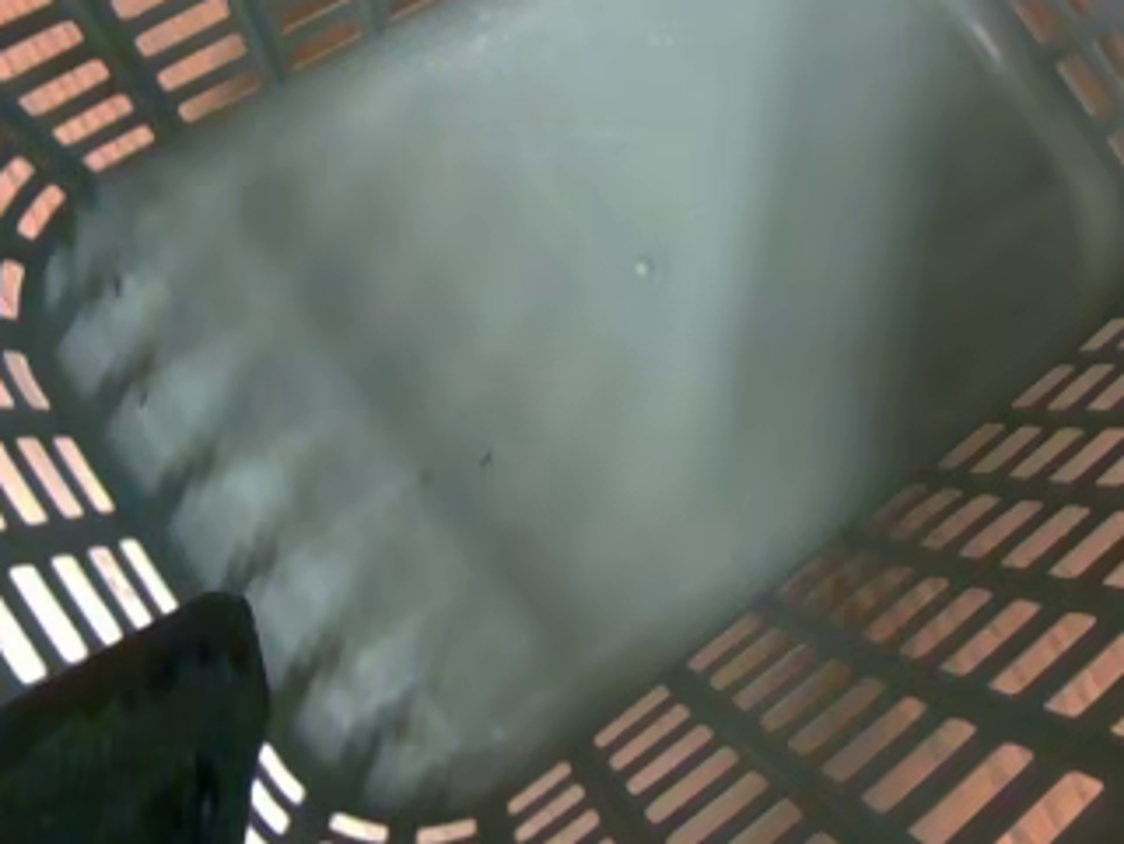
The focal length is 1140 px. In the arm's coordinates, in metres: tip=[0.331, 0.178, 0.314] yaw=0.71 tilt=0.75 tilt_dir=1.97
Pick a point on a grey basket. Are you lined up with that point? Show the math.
Grey basket: at (667, 222)
Where the gripper would land if it went straight down: (487, 579)
Gap right in the picture ~ 0.050 m
Gap up in the picture ~ 0.112 m
Picture right, in the arm's axes = (cos(yaw), sin(yaw)) = (cos(0.71), sin(0.71)) = (0.758, 0.652)
Picture up, in the arm's axes = (-sin(yaw), cos(yaw)) = (-0.652, 0.758)
Move = gap right * picture right + gap up * picture up = 0.050 * (0.758, 0.652) + 0.112 * (-0.652, 0.758) = (-0.035, 0.117) m
Goal = tip + move = (0.331, 0.178) + (-0.035, 0.117) = (0.296, 0.295) m
Length of the move = sqrt((-0.035)**2 + 0.117**2) = 0.122 m
Lined up (within 0.02 m)? 0.122 >= 0.02, so no
